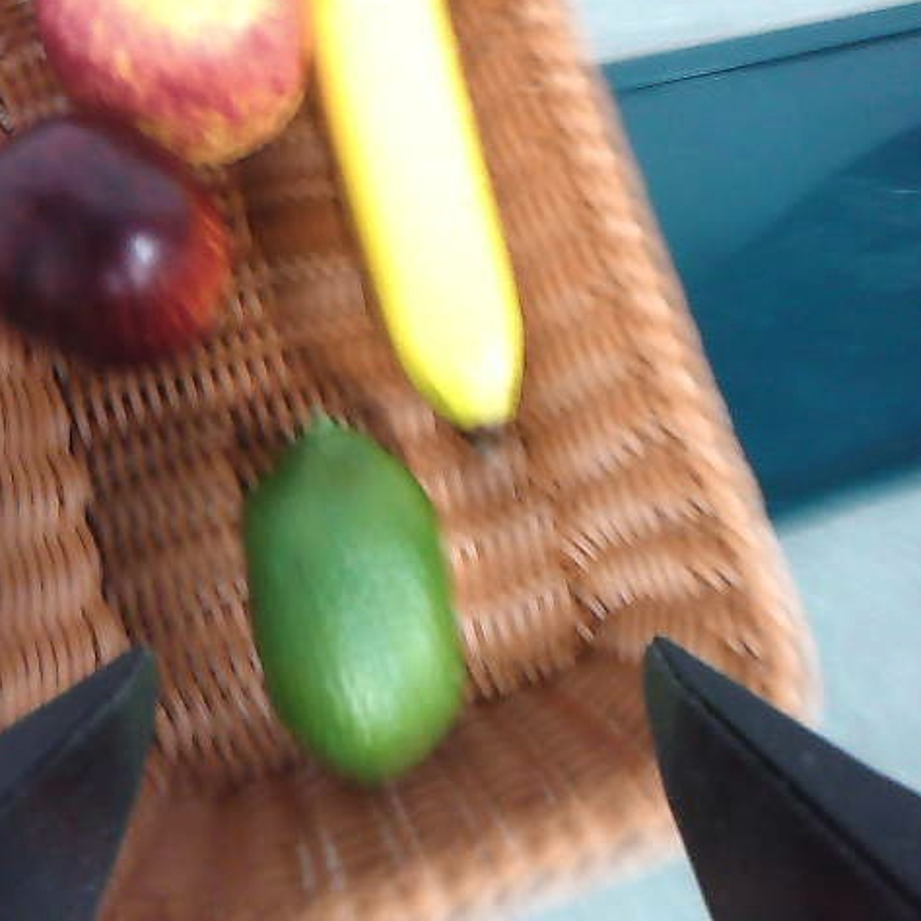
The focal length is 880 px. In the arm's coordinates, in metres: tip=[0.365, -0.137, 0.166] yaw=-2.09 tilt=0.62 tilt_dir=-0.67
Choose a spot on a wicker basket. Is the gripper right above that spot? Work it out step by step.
Wicker basket: at (605, 475)
Spot straight below the gripper: (373, 673)
Gap right in the image ≈ 0.066 m
Gap up in the image ≈ 0.054 m
Image right, in the arm's axes = (cos(yaw), sin(yaw)) = (cos(-2.09), sin(-2.09)) = (-0.496, -0.868)
Image up, in the arm's axes = (-sin(yaw), cos(yaw)) = (0.868, -0.496)
Move = gap right · image right + gap up · image up = 0.066 · (-0.496, -0.868) + 0.054 · (0.868, -0.496) = (0.014, -0.084) m
Target = tip + move = (0.365, -0.137) + (0.014, -0.084) = (0.379, -0.221) m
Length of the move = √(0.014² + (-0.084)²) = 0.085 m
Lined up (within 0.02 m)? 0.085 ≥ 0.02, so no
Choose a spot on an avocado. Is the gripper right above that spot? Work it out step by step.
Avocado: at (352, 605)
Spot straight below the gripper: (373, 673)
Gap right in the image ≈ -0.004 m
Gap up in the image ≈ 0.015 m
Image right, in the arm's axes = (cos(yaw), sin(yaw)) = (cos(-2.09), sin(-2.09)) = (-0.496, -0.868)
Image up, in the arm's axes = (-sin(yaw), cos(yaw)) = (0.868, -0.496)
Move = gap right · image right + gap up · image up = -0.004 · (-0.496, -0.868) + 0.015 · (0.868, -0.496) = (0.015, -0.004) m
Target = tip + move = (0.365, -0.137) + (0.015, -0.004) = (0.380, -0.141) m
Length of the move = √(0.015² + (-0.004)²) = 0.016 m
Lined up (within 0.02 m)? 0.016 < 0.02, so yes
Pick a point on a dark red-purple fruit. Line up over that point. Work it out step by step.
Dark red-purple fruit: at (103, 234)
Spot straight below the gripper: (373, 673)
Gap right in the image ≈ -0.063 m
Gap up in the image ≈ 0.099 m
Image right, in the arm's axes = (cos(yaw), sin(yaw)) = (cos(-2.09), sin(-2.09)) = (-0.496, -0.868)
Image up, in the arm's axes = (-sin(yaw), cos(yaw)) = (0.868, -0.496)
Move = gap right · image right + gap up · image up = -0.063 · (-0.496, -0.868) + 0.099 · (0.868, -0.496) = (0.117, 0.006) m
Target = tip + move = (0.365, -0.137) + (0.117, 0.006) = (0.482, -0.131) m
Length of the move = √(0.117² + 0.006²) = 0.117 m
Already lined up (within 0.02 m)? 0.117 ≥ 0.02, so no
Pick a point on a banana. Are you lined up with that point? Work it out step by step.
Banana: at (412, 193)
Spot straight below the gripper: (373, 673)
Gap right in the image ≈ 0.011 m
Gap up in the image ≈ 0.125 m
Image right, in the arm's axes = (cos(yaw), sin(yaw)) = (cos(-2.09), sin(-2.09)) = (-0.496, -0.868)
Image up, in the arm's axes = (-sin(yaw), cos(yaw)) = (0.868, -0.496)
Move = gap right · image right + gap up · image up = 0.011 · (-0.496, -0.868) + 0.125 · (0.868, -0.496) = (0.103, -0.072) m
Target = tip + move = (0.365, -0.137) + (0.103, -0.072) = (0.468, -0.209) m
Length of the move = √(0.103² + (-0.072)²) = 0.126 m
Lined up (within 0.02 m)? 0.126 ≥ 0.02, so no
